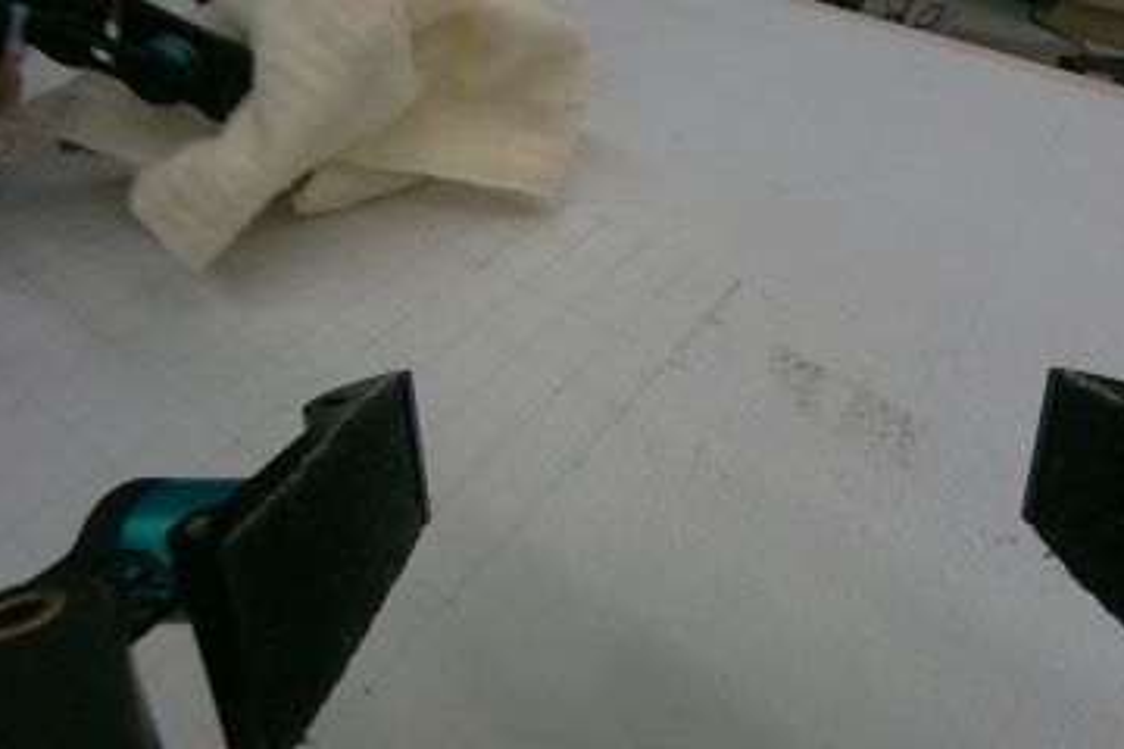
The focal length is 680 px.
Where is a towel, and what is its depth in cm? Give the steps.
Position in the image: (410, 88)
Edge pixels: (111, 154), (591, 54)
Size in the image = √((591 - 111)² + (154 - 54)²) = 490 px
Physical size ≈ 16.6 cm
Distance = focal length · physical size / size in the image = 680 · 16.6 / 490 = 23.0 cm
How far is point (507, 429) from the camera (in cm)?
19.0
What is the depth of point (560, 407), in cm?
19.7
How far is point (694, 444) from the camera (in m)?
0.19
